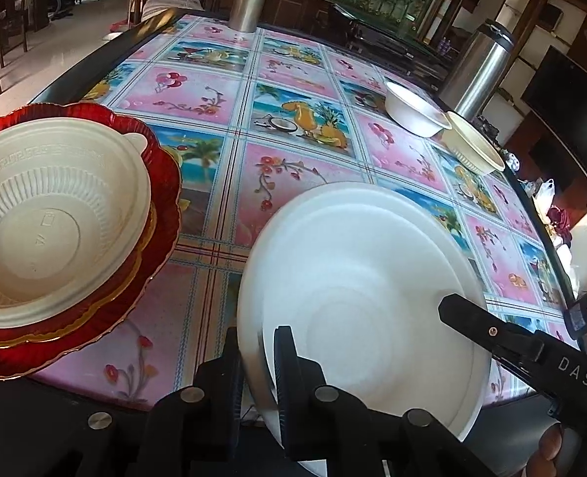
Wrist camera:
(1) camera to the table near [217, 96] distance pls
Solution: ~12.6 inches
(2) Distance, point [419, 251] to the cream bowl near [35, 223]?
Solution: ~9.7 inches
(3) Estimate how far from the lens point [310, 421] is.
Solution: ~2.7 inches
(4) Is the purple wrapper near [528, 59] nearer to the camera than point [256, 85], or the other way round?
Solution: I can't see the purple wrapper here.
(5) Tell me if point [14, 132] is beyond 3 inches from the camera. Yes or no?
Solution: yes
